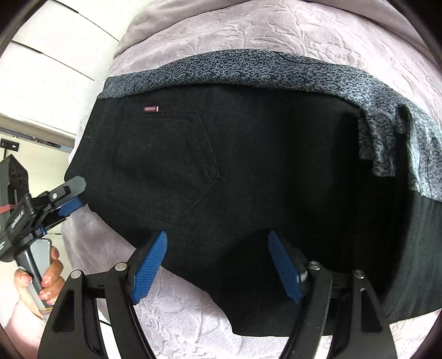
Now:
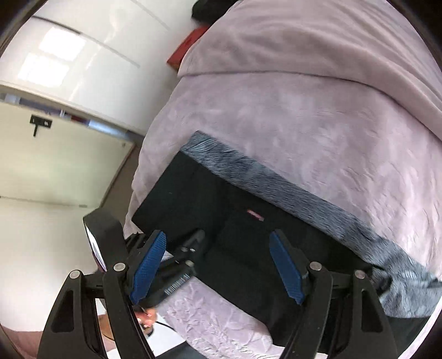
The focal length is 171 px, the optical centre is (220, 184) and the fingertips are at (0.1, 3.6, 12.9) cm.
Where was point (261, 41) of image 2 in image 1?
[172, 3]
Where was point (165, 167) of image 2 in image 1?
[87, 120]
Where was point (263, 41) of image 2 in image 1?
[173, 3]
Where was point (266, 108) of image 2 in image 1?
[172, 39]
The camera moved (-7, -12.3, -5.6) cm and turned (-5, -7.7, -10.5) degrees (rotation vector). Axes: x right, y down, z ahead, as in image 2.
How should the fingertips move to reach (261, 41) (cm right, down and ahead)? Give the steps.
In image 1: (172, 3)
Lens distortion: too large to triangulate
Depth ≈ 18.2 cm
Right of the camera ≈ 6.3 cm
Down from the camera ≈ -21.6 cm
Offset = (right, down, depth) - fingertips = (6.3, -21.6, 18.2) - (0.1, 3.6, 12.9) = (6.2, -25.2, 5.3) cm
Between the fingers? no
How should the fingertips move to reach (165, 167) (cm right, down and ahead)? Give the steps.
In image 1: (87, 120)
Lens distortion: too large to triangulate
Depth ≈ 28.5 cm
Right of the camera ≈ -9.4 cm
Down from the camera ≈ -3.0 cm
Offset = (right, down, depth) - fingertips = (-9.4, -3.0, 28.5) - (0.1, 3.6, 12.9) = (-9.5, -6.6, 15.6) cm
Between the fingers? no
